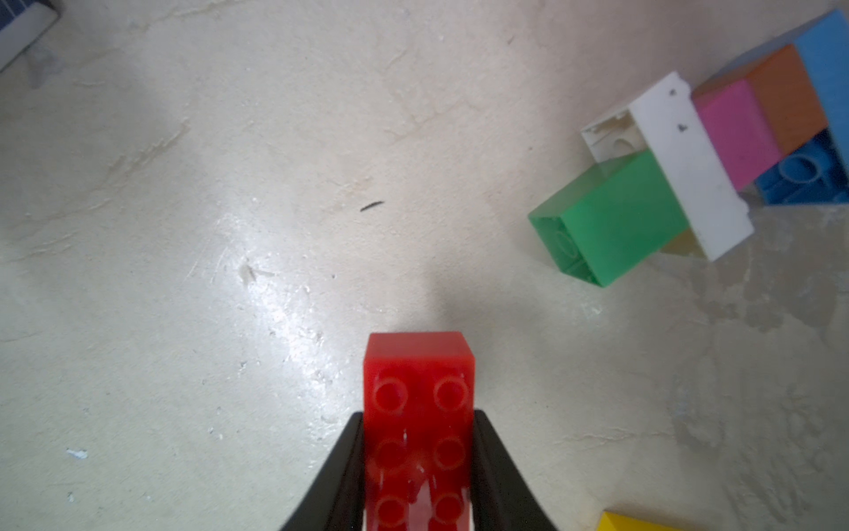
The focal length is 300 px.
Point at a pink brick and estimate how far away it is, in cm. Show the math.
Pixel: (732, 117)
Endpoints: (719, 89), (760, 174)
Span in the image = √((760 − 719)² + (174 − 89)²) = 94 px
Actual span ≈ 3.3 cm
Distance = focal length × actual span / span in the image = 300 × 3.3 / 94 = 10.5 cm
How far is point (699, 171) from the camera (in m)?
0.11
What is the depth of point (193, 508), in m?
0.15
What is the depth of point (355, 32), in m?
0.13
